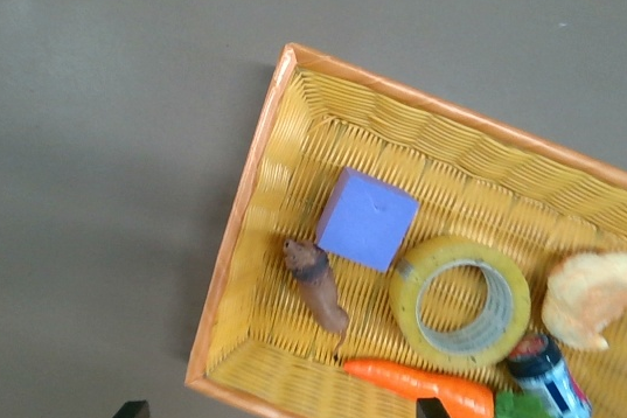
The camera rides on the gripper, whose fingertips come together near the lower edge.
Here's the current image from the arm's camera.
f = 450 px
The lateral and vertical move bringing the gripper in line with the purple cube at pixel x=367, y=215 is 5.3 cm to the right and 5.8 cm up.
The off-center distance of the small blue can at pixel x=538, y=368 from the gripper centerline is 20.9 cm to the right.
With respect to the fingers, the tape at pixel x=487, y=339 is located on the right.
To aim the arm at the yellow wicker tray at pixel x=489, y=183, jog it 17.1 cm to the right and 8.3 cm up.
The fingertips would draw even with the tape at pixel x=487, y=339 after a forward move of 22.1 cm.
The approach depth from the fingertips to the small blue can at pixel x=538, y=368 is about 21.9 cm.
